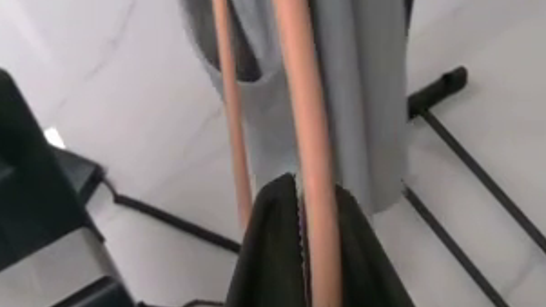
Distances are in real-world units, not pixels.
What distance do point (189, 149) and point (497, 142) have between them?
0.649 m

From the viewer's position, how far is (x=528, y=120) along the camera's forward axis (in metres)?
1.252

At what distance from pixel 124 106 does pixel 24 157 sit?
0.857 meters

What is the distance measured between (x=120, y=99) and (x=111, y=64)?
10.2 cm

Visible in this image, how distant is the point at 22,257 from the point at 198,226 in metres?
0.742

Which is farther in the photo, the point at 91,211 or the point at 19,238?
the point at 91,211

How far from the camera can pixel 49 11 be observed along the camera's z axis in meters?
1.495

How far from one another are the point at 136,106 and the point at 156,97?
5.0cm

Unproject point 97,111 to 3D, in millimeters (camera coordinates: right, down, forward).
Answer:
(-403, -94, 1344)

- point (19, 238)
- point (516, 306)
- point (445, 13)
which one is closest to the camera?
point (19, 238)

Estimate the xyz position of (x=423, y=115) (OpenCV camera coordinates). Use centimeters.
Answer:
(31.9, -7.9, 127.0)

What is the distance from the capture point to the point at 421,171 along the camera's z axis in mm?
1216

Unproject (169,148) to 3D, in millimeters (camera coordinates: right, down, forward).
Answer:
(-227, -10, 1288)

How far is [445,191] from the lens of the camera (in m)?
1.193

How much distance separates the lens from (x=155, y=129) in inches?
51.60

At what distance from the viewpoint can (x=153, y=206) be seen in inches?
48.17

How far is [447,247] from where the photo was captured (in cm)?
113.5

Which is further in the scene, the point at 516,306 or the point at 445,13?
the point at 445,13

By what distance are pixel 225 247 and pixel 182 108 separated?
1.163 feet

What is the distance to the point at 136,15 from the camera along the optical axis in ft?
4.827

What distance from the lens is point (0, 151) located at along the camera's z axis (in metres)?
0.507

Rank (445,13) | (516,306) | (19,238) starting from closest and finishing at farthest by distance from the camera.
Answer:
(19,238) → (516,306) → (445,13)
